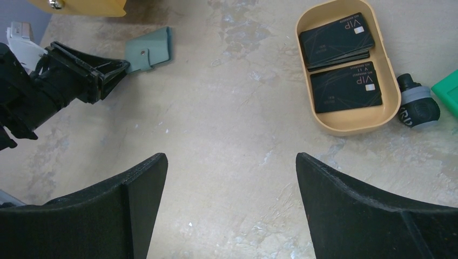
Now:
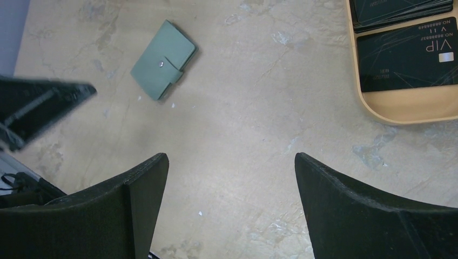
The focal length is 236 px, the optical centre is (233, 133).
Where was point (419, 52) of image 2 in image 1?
[353, 84]
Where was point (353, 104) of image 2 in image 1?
[312, 123]
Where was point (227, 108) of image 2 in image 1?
[214, 131]
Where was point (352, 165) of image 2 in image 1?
hidden
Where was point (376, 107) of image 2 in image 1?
[328, 123]
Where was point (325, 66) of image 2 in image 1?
[289, 96]
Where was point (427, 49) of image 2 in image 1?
[357, 82]
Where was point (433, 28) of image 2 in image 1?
[360, 68]
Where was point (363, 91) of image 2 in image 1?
[317, 112]
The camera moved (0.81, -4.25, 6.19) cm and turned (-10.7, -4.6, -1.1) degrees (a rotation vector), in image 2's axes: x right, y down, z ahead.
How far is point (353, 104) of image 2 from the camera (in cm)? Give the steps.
Match in image 1: (312, 123)
Lens distortion: small
Without the rotation = (312, 123) rotated by (10.7, 4.6, 1.1) degrees = (337, 79)
Parallax in y = 79 − 104 = -25 px
Pixels from centre = 79 − 133 = -54 px
Depth = (focal length × move down − pixels from centre × move ahead) ÷ parallax = (236 × (-4.25) − (-54) × 6.19) ÷ (-25) = (-1003 − (-334.26)) ÷ (-25) = -668.74 ÷ (-25) = 26.7 cm
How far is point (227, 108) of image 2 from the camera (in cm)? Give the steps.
Match in image 1: (214, 131)
Lens distortion: small
Without the rotation = (214, 131) rotated by (10.7, 4.6, 1.1) degrees = (233, 86)
Parallax in y = 86 − 108 = -22 px
Pixels from centre = 86 − 133 = -47 px
Depth = (focal length × move down − pixels from centre × move ahead) ÷ parallax = (236 × (-4.25) − (-47) × 6.19) ÷ (-22) = (-1003 − (-290.93)) ÷ (-22) = -712.07 ÷ (-22) = 32.4 cm
